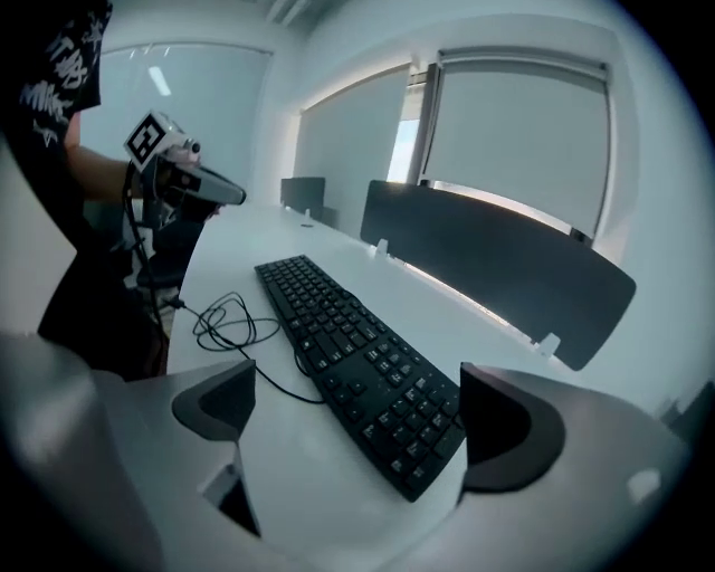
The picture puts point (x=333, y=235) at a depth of 72.0 cm.
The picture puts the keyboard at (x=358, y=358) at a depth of 19.4 cm.
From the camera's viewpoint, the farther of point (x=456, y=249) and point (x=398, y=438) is point (x=456, y=249).
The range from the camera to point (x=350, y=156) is 84.2 cm.
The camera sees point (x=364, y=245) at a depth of 66.4 cm.
